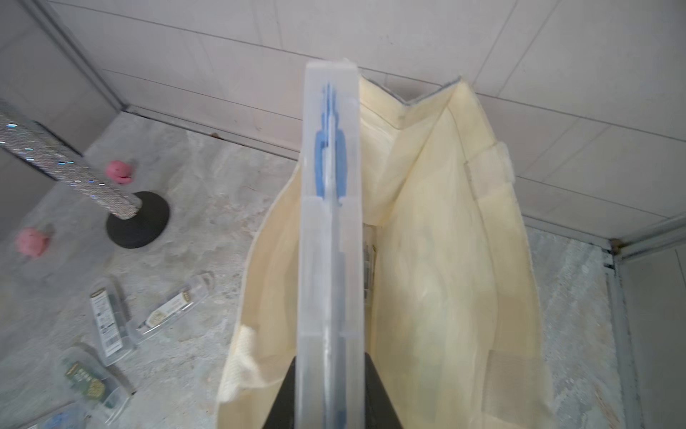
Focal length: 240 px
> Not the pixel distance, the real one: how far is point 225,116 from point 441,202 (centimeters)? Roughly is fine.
52
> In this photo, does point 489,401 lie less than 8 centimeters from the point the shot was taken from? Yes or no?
No
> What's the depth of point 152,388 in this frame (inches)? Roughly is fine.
15
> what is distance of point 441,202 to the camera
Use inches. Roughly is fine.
10
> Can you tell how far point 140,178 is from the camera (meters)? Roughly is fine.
0.54
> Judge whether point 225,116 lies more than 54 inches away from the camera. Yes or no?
No
